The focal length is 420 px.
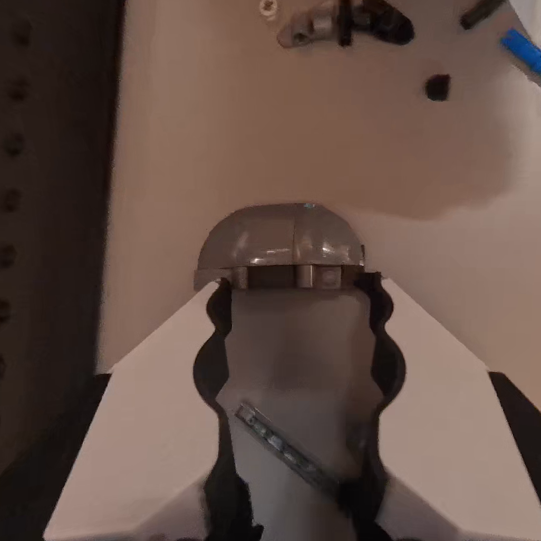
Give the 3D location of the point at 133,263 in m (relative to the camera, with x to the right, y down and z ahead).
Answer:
(-0.056, -0.001, 0.185)

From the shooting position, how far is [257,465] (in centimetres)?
15.7

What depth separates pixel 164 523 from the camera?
0.061m

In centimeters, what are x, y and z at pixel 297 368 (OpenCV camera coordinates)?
(1.1, 3.9, 15.8)

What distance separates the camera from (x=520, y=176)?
0.475 ft

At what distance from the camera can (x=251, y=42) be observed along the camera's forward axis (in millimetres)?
183

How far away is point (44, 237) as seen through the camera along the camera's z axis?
17.5 centimetres

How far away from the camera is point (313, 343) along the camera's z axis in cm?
15.8

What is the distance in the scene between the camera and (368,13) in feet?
0.537

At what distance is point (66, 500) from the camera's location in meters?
0.064

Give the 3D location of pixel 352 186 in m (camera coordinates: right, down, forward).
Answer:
(0.032, -0.030, 0.162)

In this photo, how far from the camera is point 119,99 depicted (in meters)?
0.197
